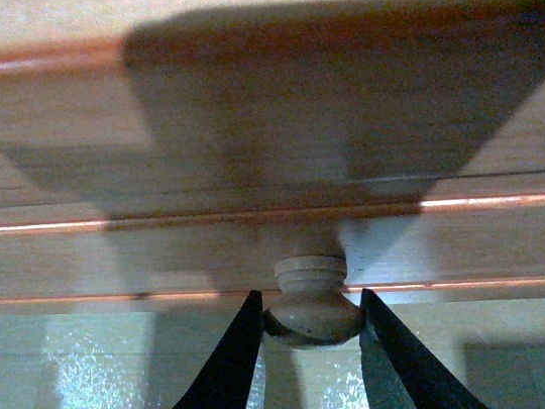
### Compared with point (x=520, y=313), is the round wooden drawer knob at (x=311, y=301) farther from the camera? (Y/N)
N

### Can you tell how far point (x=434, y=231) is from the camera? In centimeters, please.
About 8.4 cm.

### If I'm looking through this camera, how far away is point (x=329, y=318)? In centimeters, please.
It's 8.6 cm away.

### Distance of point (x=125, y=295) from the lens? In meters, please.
That's 0.139 m.

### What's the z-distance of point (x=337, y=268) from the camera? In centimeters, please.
9.2 cm from the camera.

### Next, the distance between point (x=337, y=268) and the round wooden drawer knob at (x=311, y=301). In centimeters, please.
It comes to 1.1 cm.

